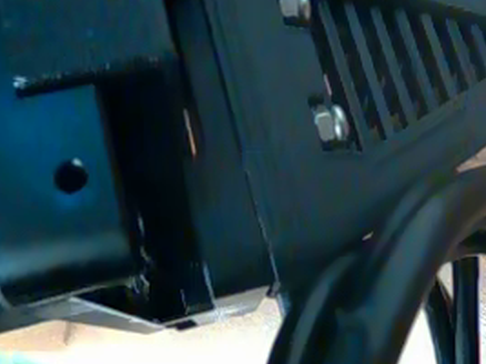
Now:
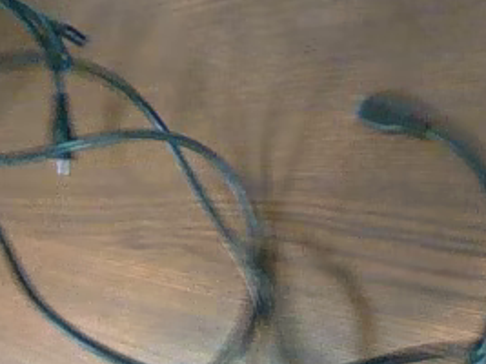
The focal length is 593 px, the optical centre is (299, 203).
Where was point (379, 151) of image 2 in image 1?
out of view
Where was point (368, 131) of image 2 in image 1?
out of view
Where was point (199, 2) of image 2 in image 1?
out of view
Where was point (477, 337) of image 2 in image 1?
out of view
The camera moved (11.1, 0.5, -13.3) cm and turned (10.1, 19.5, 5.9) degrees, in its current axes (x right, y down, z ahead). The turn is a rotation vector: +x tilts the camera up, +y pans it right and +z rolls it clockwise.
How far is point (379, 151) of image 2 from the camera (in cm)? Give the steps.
Match in image 1: out of view, so can't triangulate
Depth by eye ≈ 29.6 cm
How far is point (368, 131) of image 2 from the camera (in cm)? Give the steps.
Match in image 1: out of view, so can't triangulate
Depth by eye ≈ 30.2 cm
